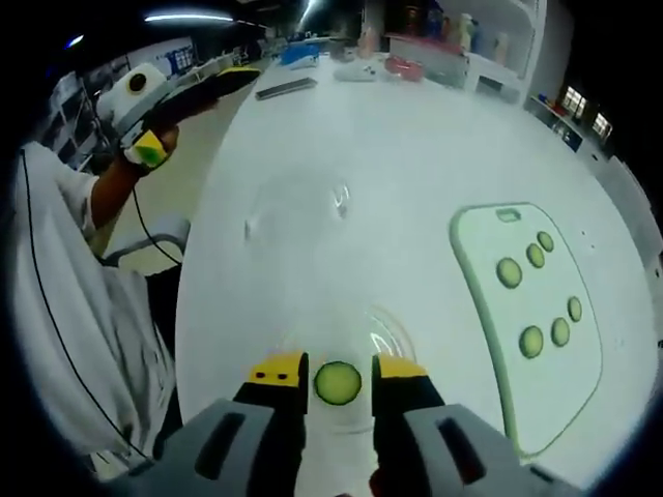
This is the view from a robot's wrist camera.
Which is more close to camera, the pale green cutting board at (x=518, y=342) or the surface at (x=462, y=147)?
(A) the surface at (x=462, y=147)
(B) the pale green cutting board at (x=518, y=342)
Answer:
B
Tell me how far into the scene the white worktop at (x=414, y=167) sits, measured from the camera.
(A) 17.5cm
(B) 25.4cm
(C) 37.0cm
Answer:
B
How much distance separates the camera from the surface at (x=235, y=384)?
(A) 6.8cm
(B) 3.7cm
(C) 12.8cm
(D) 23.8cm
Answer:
C
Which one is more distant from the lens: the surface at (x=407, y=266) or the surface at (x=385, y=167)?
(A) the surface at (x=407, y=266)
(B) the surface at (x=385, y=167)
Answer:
B
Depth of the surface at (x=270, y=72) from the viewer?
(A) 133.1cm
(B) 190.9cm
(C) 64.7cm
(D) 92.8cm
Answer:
C
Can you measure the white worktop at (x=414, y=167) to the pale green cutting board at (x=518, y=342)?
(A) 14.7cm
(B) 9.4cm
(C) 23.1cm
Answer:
C
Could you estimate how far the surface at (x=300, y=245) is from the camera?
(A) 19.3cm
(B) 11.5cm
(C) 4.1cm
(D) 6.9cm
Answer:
A
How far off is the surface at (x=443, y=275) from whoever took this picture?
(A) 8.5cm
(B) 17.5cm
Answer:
B
